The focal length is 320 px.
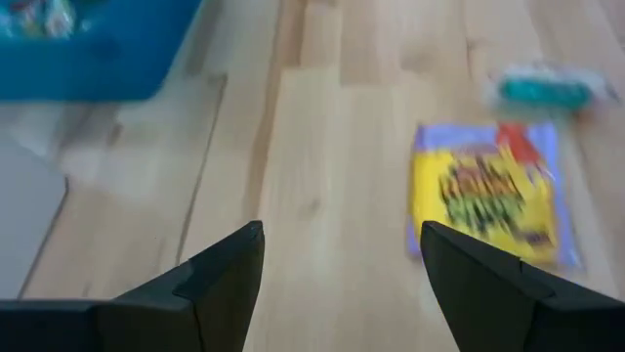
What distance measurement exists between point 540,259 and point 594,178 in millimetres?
60

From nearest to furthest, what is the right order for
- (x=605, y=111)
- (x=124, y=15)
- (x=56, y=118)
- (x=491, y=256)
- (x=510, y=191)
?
(x=491, y=256)
(x=510, y=191)
(x=605, y=111)
(x=124, y=15)
(x=56, y=118)

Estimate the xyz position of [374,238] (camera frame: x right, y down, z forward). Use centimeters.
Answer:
(3.2, 3.2, 17.2)

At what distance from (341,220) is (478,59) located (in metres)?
0.147

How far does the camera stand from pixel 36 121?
261mm

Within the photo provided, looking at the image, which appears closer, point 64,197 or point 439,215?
point 439,215

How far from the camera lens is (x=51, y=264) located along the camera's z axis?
0.198 meters

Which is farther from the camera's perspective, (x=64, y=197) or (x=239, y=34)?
(x=239, y=34)

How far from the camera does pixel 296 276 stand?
0.558ft

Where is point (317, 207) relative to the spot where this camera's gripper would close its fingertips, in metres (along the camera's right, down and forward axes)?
(-0.009, -0.002, 0.076)

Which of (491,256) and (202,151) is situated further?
(202,151)

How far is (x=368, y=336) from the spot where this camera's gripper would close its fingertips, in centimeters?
7.2

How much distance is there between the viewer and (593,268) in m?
0.148

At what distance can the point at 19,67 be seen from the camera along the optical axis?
0.225m

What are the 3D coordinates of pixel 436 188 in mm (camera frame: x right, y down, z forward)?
(64, 5, 168)

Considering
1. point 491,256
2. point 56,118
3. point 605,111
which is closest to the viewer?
point 491,256

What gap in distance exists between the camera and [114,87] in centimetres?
23.5

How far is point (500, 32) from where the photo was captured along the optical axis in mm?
222

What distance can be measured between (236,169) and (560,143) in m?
0.193

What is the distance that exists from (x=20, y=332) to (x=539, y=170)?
0.202 m

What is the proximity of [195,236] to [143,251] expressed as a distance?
0.113 ft

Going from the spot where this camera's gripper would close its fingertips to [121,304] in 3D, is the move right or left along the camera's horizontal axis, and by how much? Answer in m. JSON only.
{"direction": "left", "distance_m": 0.035}

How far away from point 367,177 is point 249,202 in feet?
0.241

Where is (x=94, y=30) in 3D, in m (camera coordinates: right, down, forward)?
(-0.135, -0.090, 0.191)

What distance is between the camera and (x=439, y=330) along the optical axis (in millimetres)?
148

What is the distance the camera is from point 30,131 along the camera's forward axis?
0.844ft

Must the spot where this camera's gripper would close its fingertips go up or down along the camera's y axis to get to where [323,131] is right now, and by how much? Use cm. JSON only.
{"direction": "up", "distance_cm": 5.0}
